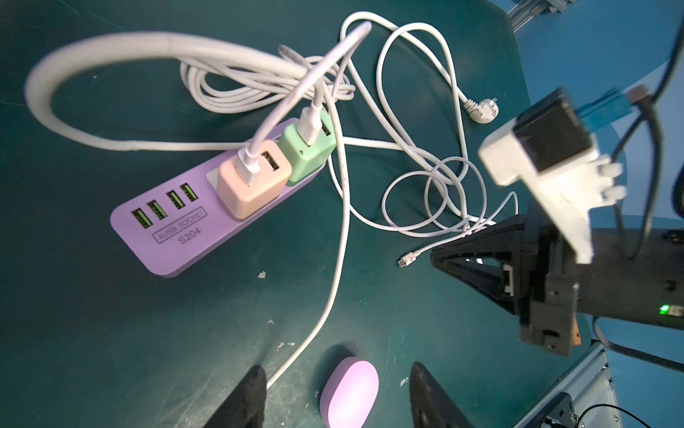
### Measure how far pixel <167, 139> and pixel <190, 239> are from each other.
Options: 9 cm | 15 cm
9 cm

### Which is the closer of the two, pixel <520, 368> or pixel <449, 291>?
Options: pixel <520, 368> | pixel <449, 291>
pixel <449, 291>

### From the camera, how far is pixel <421, 88>?
Options: 35 cm | 68 cm
35 cm

### Guess how far pixel <190, 239> is from the lens.
Options: 27 cm | 16 cm
16 cm

